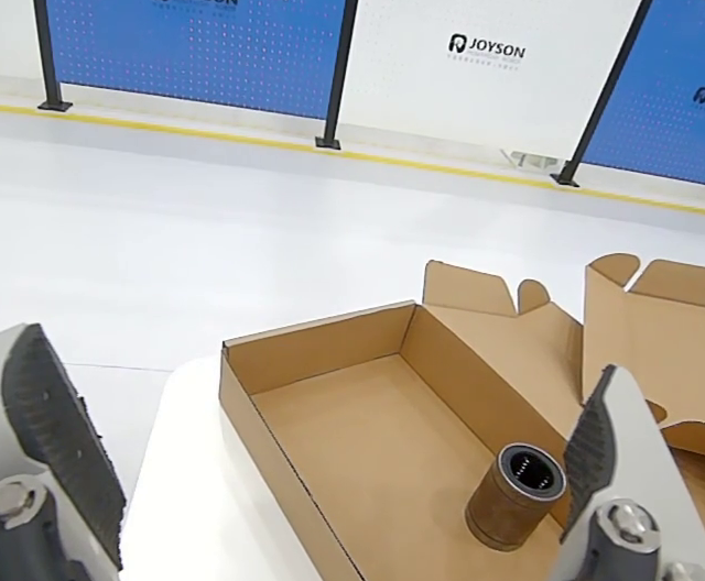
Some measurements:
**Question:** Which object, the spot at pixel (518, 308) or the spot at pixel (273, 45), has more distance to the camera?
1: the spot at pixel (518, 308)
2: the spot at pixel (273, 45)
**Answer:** 2

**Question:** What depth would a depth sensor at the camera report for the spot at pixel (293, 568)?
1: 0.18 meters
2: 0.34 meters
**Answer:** 2

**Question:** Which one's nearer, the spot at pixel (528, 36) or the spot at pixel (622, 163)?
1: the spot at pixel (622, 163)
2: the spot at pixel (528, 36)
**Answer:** 2

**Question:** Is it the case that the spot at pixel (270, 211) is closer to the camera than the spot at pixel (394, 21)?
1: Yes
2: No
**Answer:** 1

